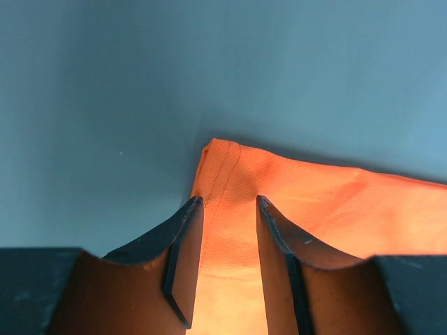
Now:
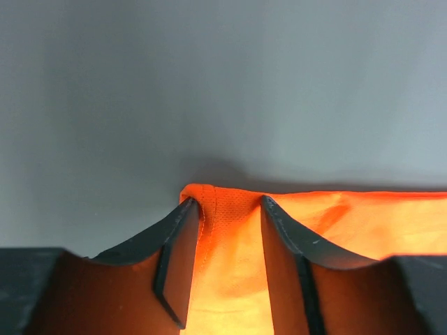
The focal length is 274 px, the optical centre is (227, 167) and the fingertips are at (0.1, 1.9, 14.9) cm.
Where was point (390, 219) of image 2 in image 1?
[401, 204]
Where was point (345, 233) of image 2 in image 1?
[357, 211]
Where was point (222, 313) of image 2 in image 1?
[227, 278]
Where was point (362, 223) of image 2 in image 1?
[374, 203]
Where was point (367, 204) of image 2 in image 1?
[382, 185]
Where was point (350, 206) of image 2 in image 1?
[367, 184]
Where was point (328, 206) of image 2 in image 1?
[345, 181]
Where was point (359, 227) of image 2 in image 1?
[371, 207]
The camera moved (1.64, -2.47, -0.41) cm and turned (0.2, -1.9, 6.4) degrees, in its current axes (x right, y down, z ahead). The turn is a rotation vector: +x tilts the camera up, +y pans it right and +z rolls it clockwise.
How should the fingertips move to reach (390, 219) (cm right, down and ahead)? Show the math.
Same point in image 1: (401, 204)
Lens distortion: small
With the camera's turn undone = (401, 204) rotated by (-0.2, 1.9, -6.4) degrees = (417, 185)
Parallax in y = 185 - 219 = -34 px
Pixels from centre = 185 - 167 = 18 px
Depth = (focal length * move down - pixels from centre * move ahead) / parallax = (274 * (-2.47) - 18 * (-0.41)) / (-34) = (-676.78 - (-7.38)) / (-34) = -669.4 / (-34) = 19.7 cm
Right of the camera ≈ 11.9 cm
Down from the camera ≈ 3.8 cm
From the fingertips = (right, down, depth) - fingertips = (11.9, 3.8, 19.7) - (0.1, 1.9, 14.9) = (11.8, 1.9, 4.8) cm
Between the fingers? no
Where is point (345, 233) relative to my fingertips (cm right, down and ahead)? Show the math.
Same point in image 1: (357, 211)
Lens distortion: small
With the camera's turn undone = (357, 211) rotated by (-0.2, 1.9, -6.4) degrees = (373, 197)
Parallax in y = 197 - 233 = -36 px
Pixels from centre = 197 - 167 = 30 px
Depth = (focal length * move down - pixels from centre * move ahead) / parallax = (274 * (-2.47) - 30 * (-0.41)) / (-36) = (-676.78 - (-12.3)) / (-36) = -664.48 / (-36) = 18.5 cm
Right of the camera = (x - centre x) * depth / focal length = (345 - 227) * 18.5 / 274 = 8.0 cm
Down from the camera = (y - centre y) * depth / focal length = (233 - 167) * 18.5 / 274 = 4.5 cm
From the fingertips = (right, down, depth) - fingertips = (8.0, 4.5, 18.5) - (0.1, 1.9, 14.9) = (7.9, 2.6, 3.6) cm
Between the fingers? no
